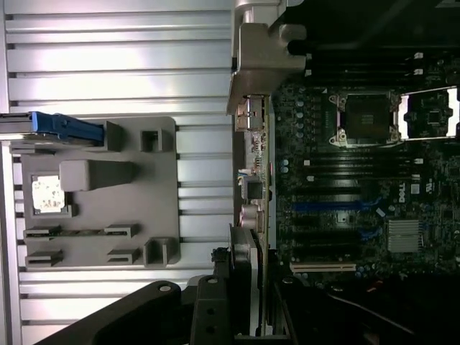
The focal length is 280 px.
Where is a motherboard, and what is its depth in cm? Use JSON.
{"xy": [368, 197], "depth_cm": 38.1}
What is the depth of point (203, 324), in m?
0.078
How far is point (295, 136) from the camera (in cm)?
37.8
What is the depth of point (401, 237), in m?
0.378
